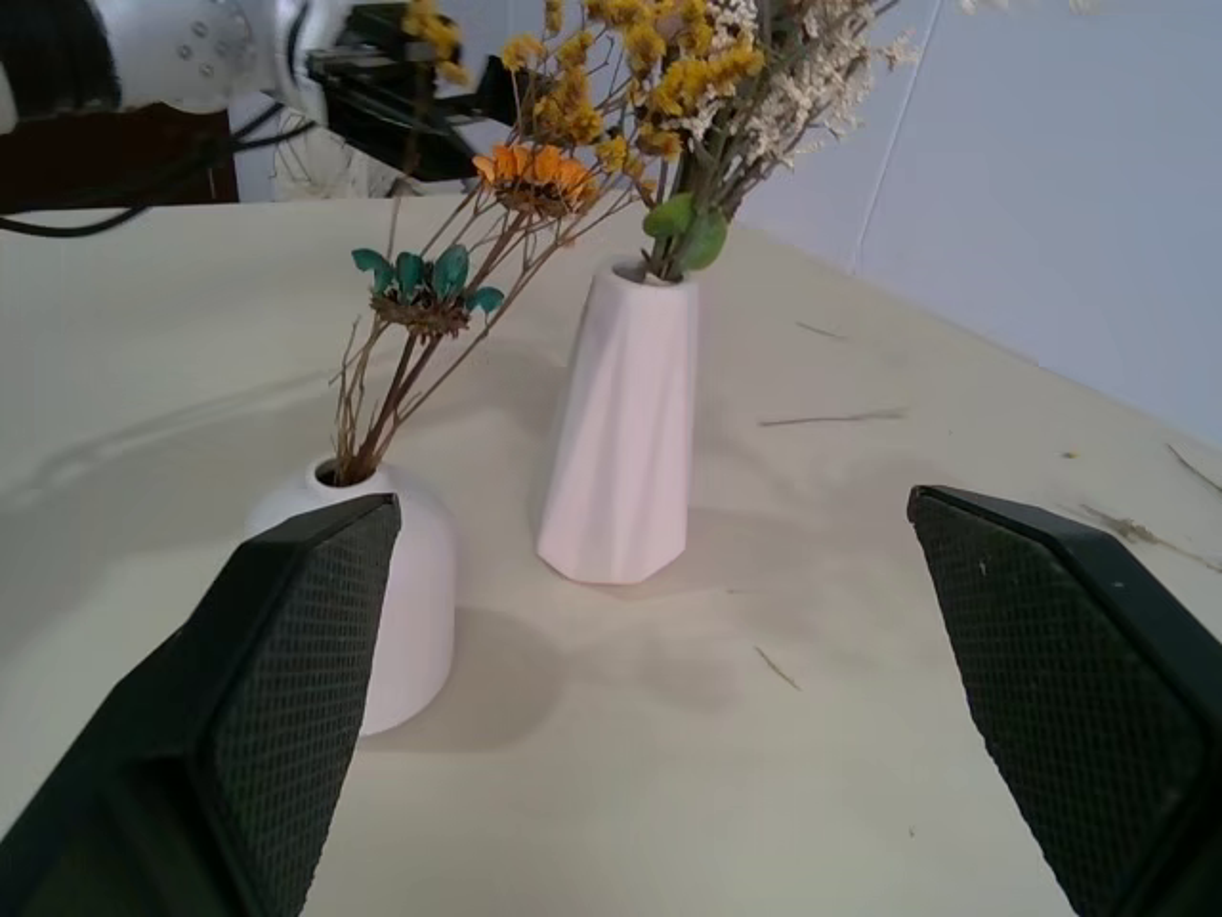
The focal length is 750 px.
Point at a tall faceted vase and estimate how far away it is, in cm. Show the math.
Location: (621, 432)
Edges: (603, 584), (659, 278)
Size in pixels = sqrt((659 - 603)**2 + (584 - 278)**2) = 311 px
Actual size ~ 14.4 cm
Distance = focal length * actual size / size in pixels = 750 * 14.4 / 311 = 34.7 cm
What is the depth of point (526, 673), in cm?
31.2
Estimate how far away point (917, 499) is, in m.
0.103
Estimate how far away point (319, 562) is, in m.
0.077
